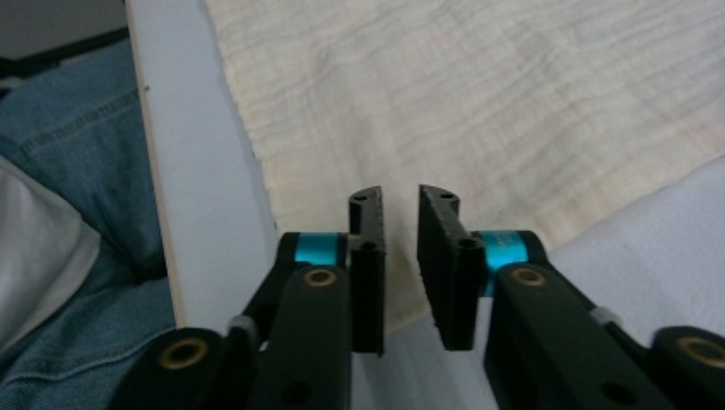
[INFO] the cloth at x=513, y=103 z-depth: 14.4 centimetres
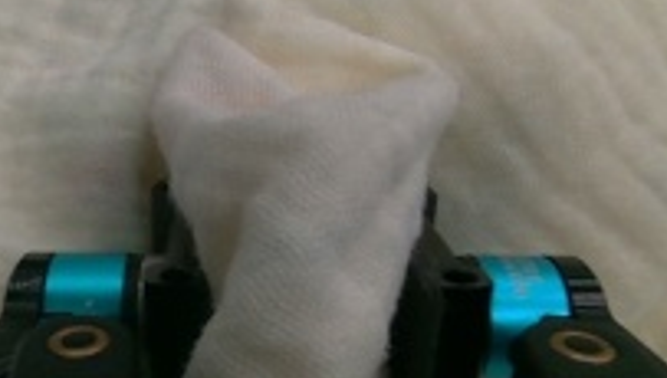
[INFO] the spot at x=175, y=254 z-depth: 8.8 centimetres
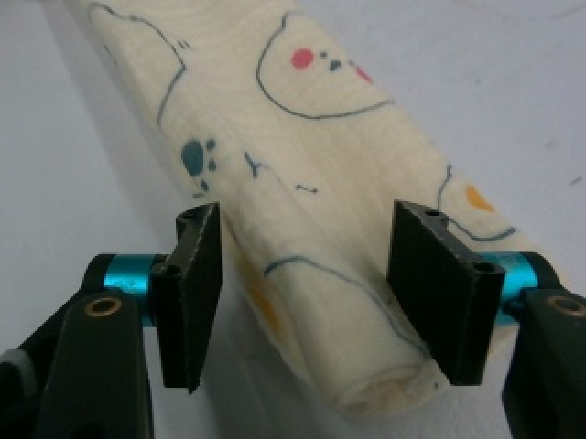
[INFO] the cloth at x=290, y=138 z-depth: 13.0 centimetres
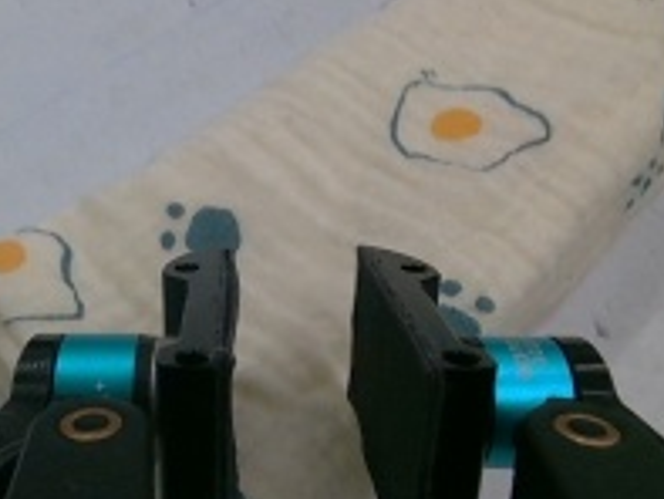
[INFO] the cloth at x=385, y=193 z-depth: 13.1 centimetres
